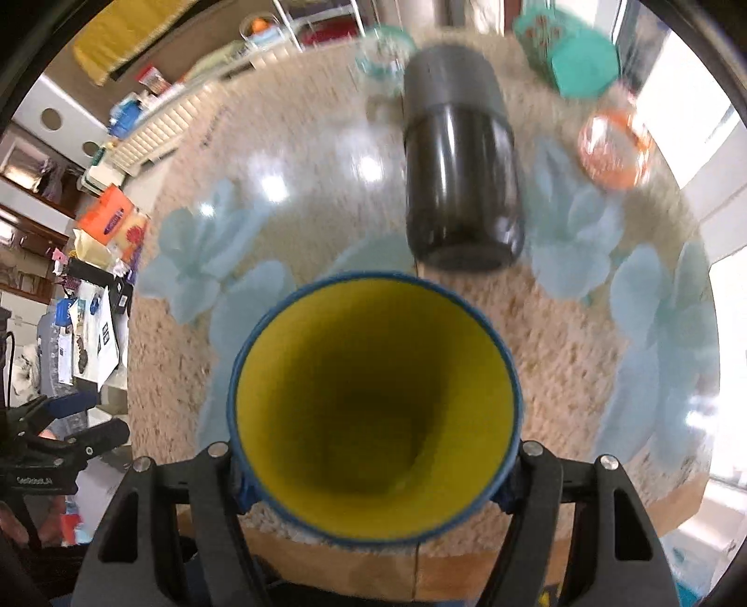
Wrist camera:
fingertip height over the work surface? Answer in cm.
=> 5.1
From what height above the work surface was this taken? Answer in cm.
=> 18.2
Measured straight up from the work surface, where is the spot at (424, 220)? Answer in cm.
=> 5.4
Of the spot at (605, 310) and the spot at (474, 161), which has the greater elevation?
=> spot at (474, 161)
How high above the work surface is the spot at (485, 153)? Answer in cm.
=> 6.4
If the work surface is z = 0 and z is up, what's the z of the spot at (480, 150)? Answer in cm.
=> 6.5
